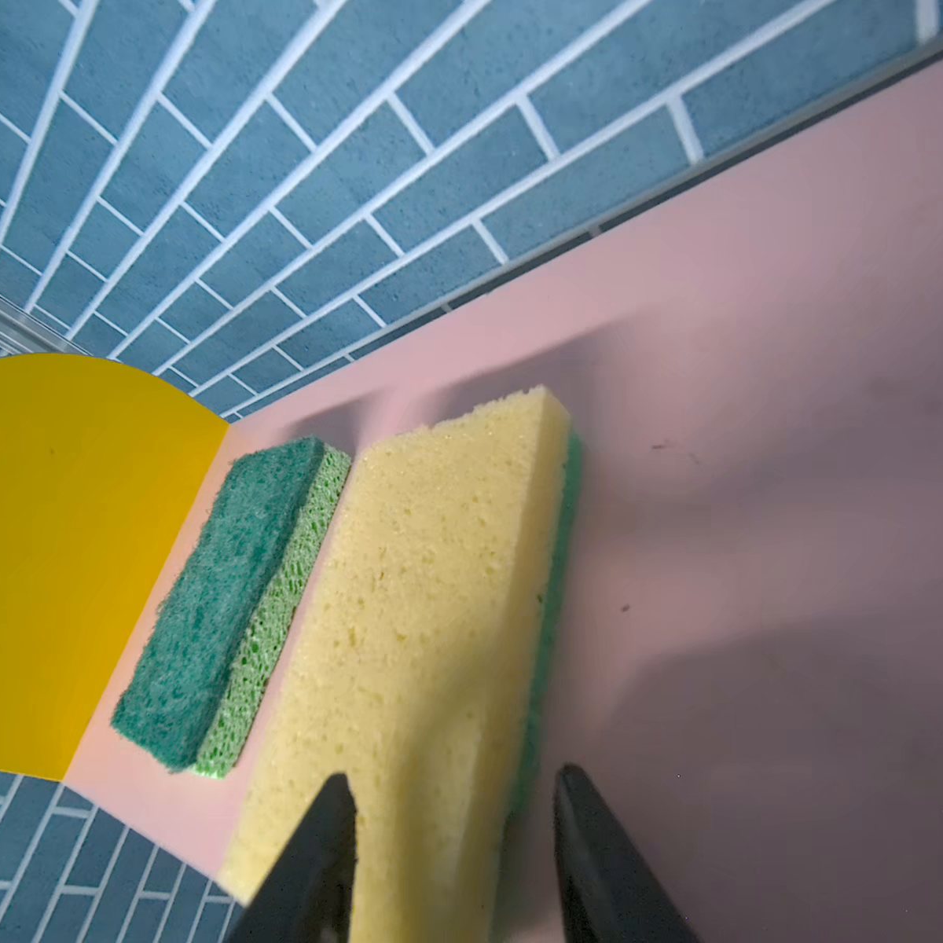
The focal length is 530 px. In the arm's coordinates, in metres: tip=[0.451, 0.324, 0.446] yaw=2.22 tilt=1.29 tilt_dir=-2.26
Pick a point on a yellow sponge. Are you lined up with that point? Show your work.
Yellow sponge: pixel (416, 588)
Going straight down, the gripper lands at: (442, 796)
Gap right in the image ≈ -0.006 m
Gap up in the image ≈ 0.042 m
Image right, in the arm's axes = (cos(yaw), sin(yaw)) = (cos(2.22), sin(2.22)) = (-0.605, 0.797)
Image up, in the arm's axes = (-sin(yaw), cos(yaw)) = (-0.797, -0.605)
Move = gap right × image right + gap up × image up = -0.006 × (-0.605, 0.797) + 0.042 × (-0.797, -0.605) = (-0.030, -0.030) m
Goal = tip + move = (0.451, 0.324) + (-0.030, -0.030) = (0.421, 0.294) m
Distance to move = √((-0.030)² + (-0.030)²) = 0.042 m
Lined up (within 0.02 m)? 0.042 ≥ 0.02, so no
